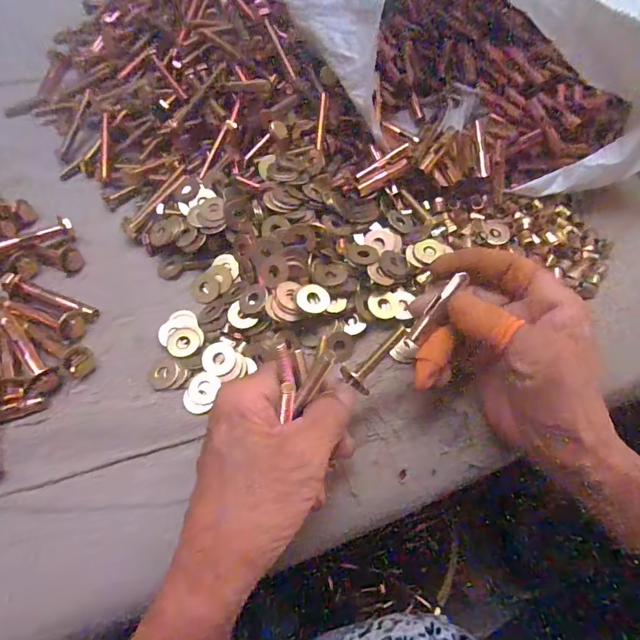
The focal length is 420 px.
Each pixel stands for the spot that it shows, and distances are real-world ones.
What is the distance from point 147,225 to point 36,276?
3.26 inches

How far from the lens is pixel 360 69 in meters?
0.29

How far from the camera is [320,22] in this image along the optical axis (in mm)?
290

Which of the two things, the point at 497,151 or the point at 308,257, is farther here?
the point at 497,151

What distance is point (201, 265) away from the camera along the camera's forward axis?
302 mm

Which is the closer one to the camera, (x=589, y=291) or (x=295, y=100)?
(x=589, y=291)

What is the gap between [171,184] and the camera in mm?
321

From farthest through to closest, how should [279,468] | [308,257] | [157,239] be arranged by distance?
[157,239] → [308,257] → [279,468]

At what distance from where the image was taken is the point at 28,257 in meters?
0.29

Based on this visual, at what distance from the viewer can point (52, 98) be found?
0.35 meters

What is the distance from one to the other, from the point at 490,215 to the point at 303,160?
148mm

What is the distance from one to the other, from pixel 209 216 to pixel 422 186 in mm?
159

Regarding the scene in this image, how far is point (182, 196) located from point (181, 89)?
10.6 centimetres

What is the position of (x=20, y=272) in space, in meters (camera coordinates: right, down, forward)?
(-0.208, -0.033, 0.289)

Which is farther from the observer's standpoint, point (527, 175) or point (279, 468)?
point (527, 175)

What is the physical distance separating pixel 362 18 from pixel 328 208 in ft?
0.40

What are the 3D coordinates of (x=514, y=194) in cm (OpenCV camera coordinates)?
(15.0, -9.7, 32.1)

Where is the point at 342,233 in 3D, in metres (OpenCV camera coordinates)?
(0.016, -0.061, 0.292)

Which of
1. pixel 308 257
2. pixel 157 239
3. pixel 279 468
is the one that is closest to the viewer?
pixel 279 468

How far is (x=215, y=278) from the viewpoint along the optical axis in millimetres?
299

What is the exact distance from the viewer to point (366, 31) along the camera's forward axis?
0.27m

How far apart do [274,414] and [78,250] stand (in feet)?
0.72

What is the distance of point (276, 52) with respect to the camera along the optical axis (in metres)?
0.32
